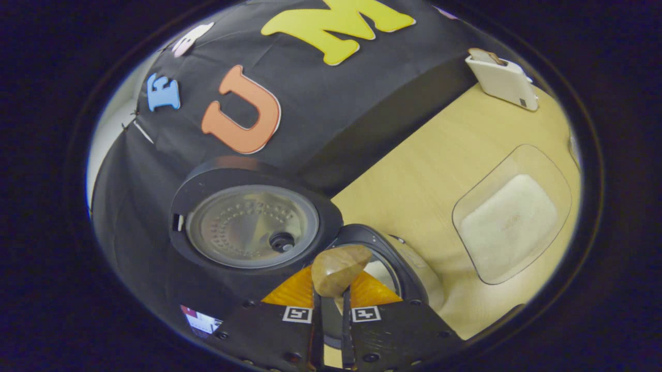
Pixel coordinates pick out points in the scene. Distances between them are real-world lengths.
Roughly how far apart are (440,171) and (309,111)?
0.43 meters

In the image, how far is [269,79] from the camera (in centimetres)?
35.9

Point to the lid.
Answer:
(252,226)

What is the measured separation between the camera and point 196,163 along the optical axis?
596 mm

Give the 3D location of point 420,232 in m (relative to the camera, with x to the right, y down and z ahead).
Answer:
(0.220, 0.082, 0.351)

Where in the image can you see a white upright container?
(501, 77)

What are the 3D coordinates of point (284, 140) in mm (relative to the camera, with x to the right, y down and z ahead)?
(-147, -244, 549)

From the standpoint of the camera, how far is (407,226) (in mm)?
387

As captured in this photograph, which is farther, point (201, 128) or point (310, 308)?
point (201, 128)

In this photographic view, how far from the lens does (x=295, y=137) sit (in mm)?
539

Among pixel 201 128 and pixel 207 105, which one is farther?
pixel 201 128

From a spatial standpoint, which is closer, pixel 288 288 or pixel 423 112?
pixel 288 288

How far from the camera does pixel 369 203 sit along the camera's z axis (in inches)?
20.81

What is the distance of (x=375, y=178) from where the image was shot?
55.1 cm

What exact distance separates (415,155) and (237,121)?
0.61 metres

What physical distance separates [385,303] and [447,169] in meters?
0.42

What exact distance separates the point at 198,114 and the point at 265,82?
0.31 metres

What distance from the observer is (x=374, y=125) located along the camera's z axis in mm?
490

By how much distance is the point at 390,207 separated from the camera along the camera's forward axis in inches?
17.87
